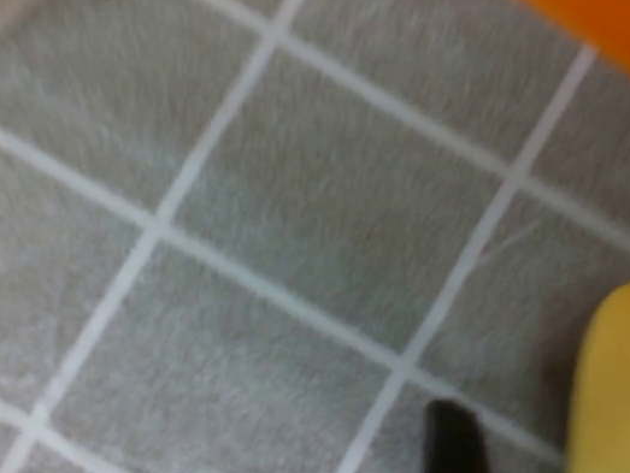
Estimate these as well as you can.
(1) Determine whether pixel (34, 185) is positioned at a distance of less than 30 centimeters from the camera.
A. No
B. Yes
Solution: B
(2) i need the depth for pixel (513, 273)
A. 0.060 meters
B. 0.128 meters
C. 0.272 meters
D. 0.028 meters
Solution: B
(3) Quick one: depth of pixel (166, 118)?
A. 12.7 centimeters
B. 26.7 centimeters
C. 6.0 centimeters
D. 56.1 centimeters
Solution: A
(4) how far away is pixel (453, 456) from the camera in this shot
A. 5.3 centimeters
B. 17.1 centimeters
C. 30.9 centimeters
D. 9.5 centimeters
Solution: D
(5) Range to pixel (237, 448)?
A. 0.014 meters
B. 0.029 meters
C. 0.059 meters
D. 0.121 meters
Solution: D
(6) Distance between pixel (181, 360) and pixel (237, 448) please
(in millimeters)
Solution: 18 millimeters.
